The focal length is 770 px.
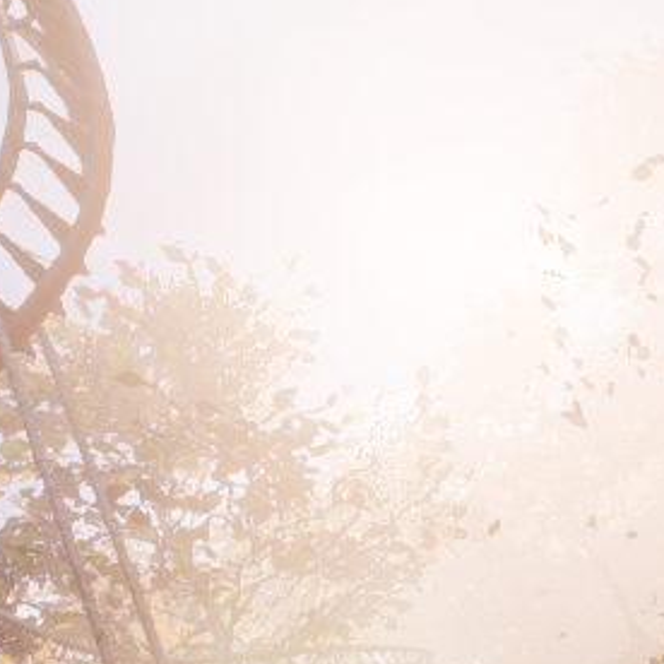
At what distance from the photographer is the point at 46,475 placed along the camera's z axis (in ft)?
32.2

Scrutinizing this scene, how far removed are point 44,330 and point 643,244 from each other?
189ft

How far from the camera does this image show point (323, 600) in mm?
20694

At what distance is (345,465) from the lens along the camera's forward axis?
2284 centimetres

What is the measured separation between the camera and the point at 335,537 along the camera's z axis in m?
19.8

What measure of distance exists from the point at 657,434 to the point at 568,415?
1563 inches

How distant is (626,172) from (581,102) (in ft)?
19.9

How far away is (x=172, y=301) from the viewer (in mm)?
23738

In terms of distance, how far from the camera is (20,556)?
58.5ft

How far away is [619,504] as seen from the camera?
179ft

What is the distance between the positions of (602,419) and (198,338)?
98.7 ft

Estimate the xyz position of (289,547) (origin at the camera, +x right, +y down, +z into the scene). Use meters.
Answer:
(-1.28, 6.68, 22.87)

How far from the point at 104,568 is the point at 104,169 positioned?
908 centimetres

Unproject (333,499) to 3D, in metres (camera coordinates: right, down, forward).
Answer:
(0.06, 4.81, 21.25)

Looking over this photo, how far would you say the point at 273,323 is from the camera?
92.7 ft

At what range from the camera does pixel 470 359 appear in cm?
5182

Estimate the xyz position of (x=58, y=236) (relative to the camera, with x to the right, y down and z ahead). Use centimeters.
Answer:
(-442, -136, 1363)
